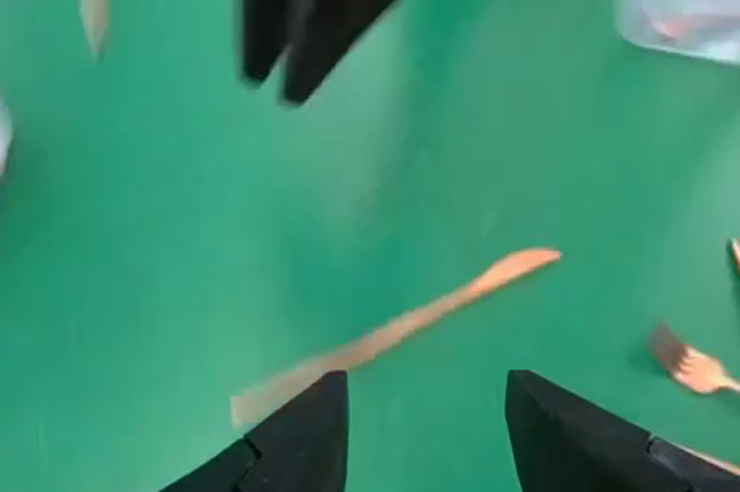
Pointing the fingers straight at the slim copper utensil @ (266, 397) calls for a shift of 0.072 m left and 0.091 m down.
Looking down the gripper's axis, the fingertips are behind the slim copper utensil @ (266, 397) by 0.157 m.
